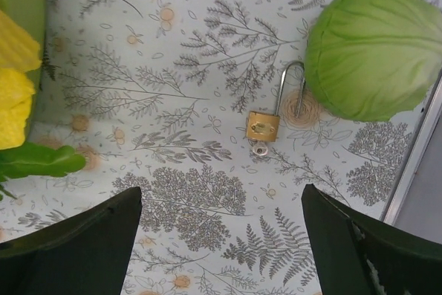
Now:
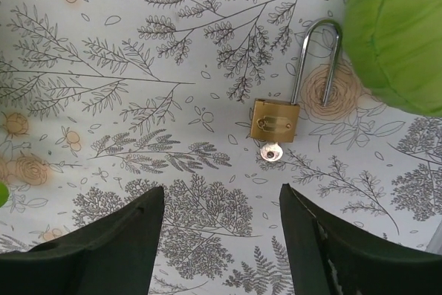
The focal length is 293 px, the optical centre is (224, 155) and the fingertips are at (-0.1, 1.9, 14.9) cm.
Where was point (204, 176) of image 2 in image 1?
[212, 166]
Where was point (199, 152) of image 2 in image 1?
[209, 148]
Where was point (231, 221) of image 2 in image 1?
[230, 202]
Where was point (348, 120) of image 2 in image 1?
[314, 128]
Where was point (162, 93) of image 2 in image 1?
[186, 105]
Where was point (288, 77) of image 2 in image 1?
[272, 97]
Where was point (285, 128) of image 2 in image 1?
[270, 132]
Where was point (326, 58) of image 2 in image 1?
[297, 86]
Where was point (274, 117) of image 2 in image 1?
[263, 123]
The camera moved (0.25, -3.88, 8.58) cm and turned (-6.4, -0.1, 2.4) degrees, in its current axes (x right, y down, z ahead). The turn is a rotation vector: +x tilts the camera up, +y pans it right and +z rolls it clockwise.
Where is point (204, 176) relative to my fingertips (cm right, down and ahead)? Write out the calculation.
In image 1: (212, 166)
Lens distortion: small
Without the rotation = (212, 166) rotated by (6.4, 0.1, -2.4) degrees = (212, 134)
Disparity in y = 134 - 176 = -42 px
Pixels from centre = 134 - 155 = -21 px
Depth = (focal length * move down - pixels from centre * move ahead) / disparity = (293 * (-3.88) - (-21) * 8.58) / (-42) = (-1136.84 - (-180.18)) / (-42) = -956.66 / (-42) = 22.8 cm
Right of the camera = (x - centre x) * depth / focal length = (204 - 224) * 22.8 / 293 = -1.6 cm
Down from the camera = (y - centre y) * depth / focal length = (176 - 155) * 22.8 / 293 = 1.6 cm
From the fingertips = (right, down, depth) - fingertips = (-1.6, 1.6, 22.8) - (-0.1, 1.9, 14.9) = (-1.5, -0.3, 7.9) cm
Is that point where the fingertips would close? no
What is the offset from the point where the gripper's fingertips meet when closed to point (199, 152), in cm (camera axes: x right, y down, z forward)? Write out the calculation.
In image 1: (209, 148)
Lens distortion: small
Without the rotation = (209, 148) rotated by (6.4, 0.1, -2.4) degrees = (208, 116)
Disparity in y = 116 - 152 = -36 px
Pixels from centre = 116 - 155 = -39 px
Depth = (focal length * move down - pixels from centre * move ahead) / disparity = (293 * (-3.88) - (-39) * 8.58) / (-36) = (-1136.84 - (-334.62)) / (-36) = -802.22 / (-36) = 22.3 cm
Right of the camera = (x - centre x) * depth / focal length = (199 - 224) * 22.3 / 293 = -1.9 cm
Down from the camera = (y - centre y) * depth / focal length = (152 - 155) * 22.3 / 293 = -0.2 cm
From the fingertips = (right, down, depth) - fingertips = (-1.9, -0.2, 22.3) - (-0.1, 1.9, 14.9) = (-1.8, -2.1, 7.4) cm
Is that point where the fingertips would close? no
